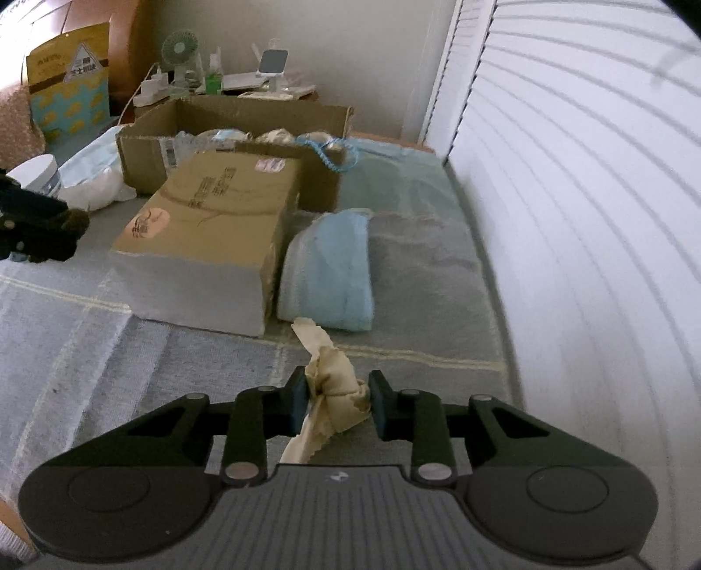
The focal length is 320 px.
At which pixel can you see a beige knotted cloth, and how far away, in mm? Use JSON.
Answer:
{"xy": [333, 386], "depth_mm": 135}

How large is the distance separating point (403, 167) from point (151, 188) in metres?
0.292

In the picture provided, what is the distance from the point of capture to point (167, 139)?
0.765 feet

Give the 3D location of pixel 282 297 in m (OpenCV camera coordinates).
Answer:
(-0.035, -0.003, 0.199)

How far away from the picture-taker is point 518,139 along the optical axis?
0.250 metres

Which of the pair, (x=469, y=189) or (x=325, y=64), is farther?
(x=325, y=64)

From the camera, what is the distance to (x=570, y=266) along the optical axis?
17.3 centimetres

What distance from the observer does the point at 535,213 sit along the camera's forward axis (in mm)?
221

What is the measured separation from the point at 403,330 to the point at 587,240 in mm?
136

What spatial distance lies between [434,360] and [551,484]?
0.157 meters

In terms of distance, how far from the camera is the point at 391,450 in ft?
0.522

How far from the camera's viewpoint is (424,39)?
0.678 m

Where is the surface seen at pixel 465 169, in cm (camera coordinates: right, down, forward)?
(17.1, -17.8, 39.4)

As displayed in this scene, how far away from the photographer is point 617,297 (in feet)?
0.417

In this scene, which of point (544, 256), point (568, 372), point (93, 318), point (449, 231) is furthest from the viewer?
point (449, 231)

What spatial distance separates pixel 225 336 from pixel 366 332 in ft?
0.290

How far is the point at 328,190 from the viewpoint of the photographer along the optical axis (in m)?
0.267

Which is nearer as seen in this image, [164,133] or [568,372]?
[568,372]
